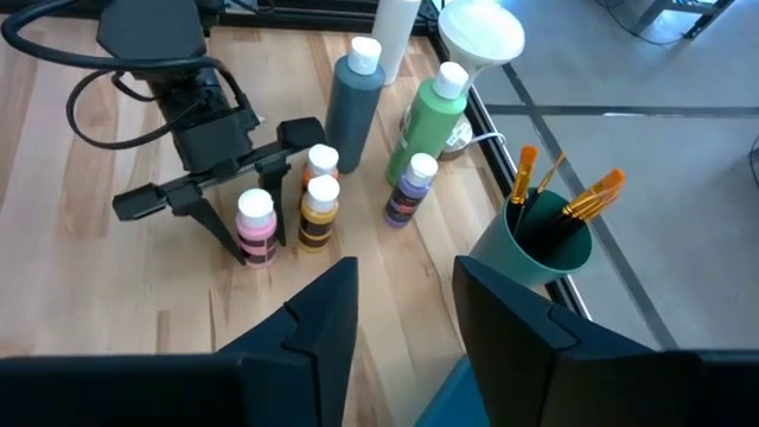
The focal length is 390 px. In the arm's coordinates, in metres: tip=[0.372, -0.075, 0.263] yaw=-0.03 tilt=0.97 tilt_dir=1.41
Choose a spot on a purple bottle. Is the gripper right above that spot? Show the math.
Purple bottle: at (415, 183)
Spot straight below the gripper: (332, 407)
Gap right in the image: about 0.062 m
Gap up in the image: about 0.189 m
Image right, in the arm's axes = (cos(yaw), sin(yaw)) = (cos(-0.03), sin(-0.03)) = (1.000, -0.030)
Image up, in the arm's axes = (-sin(yaw), cos(yaw)) = (0.030, 1.000)
Move = gap right * image right + gap up * image up = 0.062 * (1.000, -0.030) + 0.189 * (0.030, 1.000) = (0.068, 0.187) m
Target = tip + move = (0.372, -0.075) + (0.068, 0.187) = (0.440, 0.112) m
Length of the move = sqrt(0.068^2 + 0.187^2) = 0.199 m
Lined up (within 0.02 m)? 0.199 >= 0.02, so no
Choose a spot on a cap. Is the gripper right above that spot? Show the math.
Cap: at (364, 46)
Spot straight below the gripper: (332, 407)
Gap right in the image: about -0.002 m
Gap up in the image: about 0.267 m
Image right, in the arm's axes = (cos(yaw), sin(yaw)) = (cos(-0.03), sin(-0.03)) = (1.000, -0.030)
Image up, in the arm's axes = (-sin(yaw), cos(yaw)) = (0.030, 1.000)
Move = gap right * image right + gap up * image up = -0.002 * (1.000, -0.030) + 0.267 * (0.030, 1.000) = (0.006, 0.267) m
Target = tip + move = (0.372, -0.075) + (0.006, 0.267) = (0.378, 0.192) m
Length of the move = sqrt(0.006^2 + 0.267^2) = 0.267 m
Lined up (within 0.02 m)? 0.267 >= 0.02, so no
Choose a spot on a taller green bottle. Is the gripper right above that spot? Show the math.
Taller green bottle: at (439, 106)
Spot straight below the gripper: (332, 407)
Gap right in the image: about 0.074 m
Gap up in the image: about 0.239 m
Image right, in the arm's axes = (cos(yaw), sin(yaw)) = (cos(-0.03), sin(-0.03)) = (1.000, -0.030)
Image up, in the arm's axes = (-sin(yaw), cos(yaw)) = (0.030, 1.000)
Move = gap right * image right + gap up * image up = 0.074 * (1.000, -0.030) + 0.239 * (0.030, 1.000) = (0.081, 0.237) m
Target = tip + move = (0.372, -0.075) + (0.081, 0.237) = (0.453, 0.162) m
Length of the move = sqrt(0.081^2 + 0.237^2) = 0.250 m
Lined up (within 0.02 m)? 0.250 >= 0.02, so no
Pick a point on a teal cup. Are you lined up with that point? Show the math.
Teal cup: at (496, 250)
Spot straight below the gripper: (332, 407)
Gap right in the image: about 0.132 m
Gap up in the image: about 0.119 m
Image right, in the arm's axes = (cos(yaw), sin(yaw)) = (cos(-0.03), sin(-0.03)) = (1.000, -0.030)
Image up, in the arm's axes = (-sin(yaw), cos(yaw)) = (0.030, 1.000)
Move = gap right * image right + gap up * image up = 0.132 * (1.000, -0.030) + 0.119 * (0.030, 1.000) = (0.136, 0.115) m
Target = tip + move = (0.372, -0.075) + (0.136, 0.115) = (0.508, 0.040) m
Length of the move = sqrt(0.136^2 + 0.115^2) = 0.178 m
Lined up (within 0.02 m)? 0.178 >= 0.02, so no
